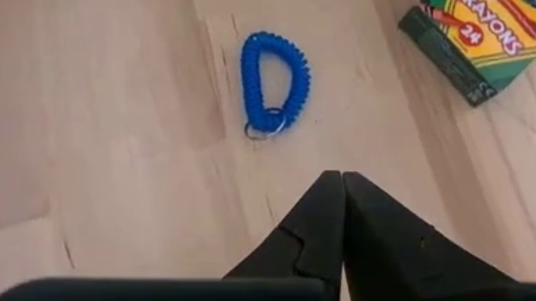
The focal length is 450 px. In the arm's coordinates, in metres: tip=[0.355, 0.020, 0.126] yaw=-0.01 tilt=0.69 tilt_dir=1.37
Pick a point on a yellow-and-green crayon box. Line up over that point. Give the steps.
Yellow-and-green crayon box: at (497, 13)
Where the gripper would land: (285, 227)
Error right in the image ~ 0.124 m
Error up in the image ~ 0.125 m
Image right, in the arm's axes = (cos(yaw), sin(yaw)) = (cos(-0.01), sin(-0.01)) = (1.000, -0.010)
Image up, in the arm's axes = (-sin(yaw), cos(yaw)) = (0.010, 1.000)
Move = error right * image right + error up * image up = 0.124 * (1.000, -0.010) + 0.125 * (0.010, 1.000) = (0.125, 0.124) m
Target = tip + move = (0.355, 0.020) + (0.125, 0.124) = (0.480, 0.144) m
Length of the move = sqrt(0.125**2 + 0.124**2) = 0.176 m
Already lined up (within 0.02 m)? 0.176 >= 0.02, so no
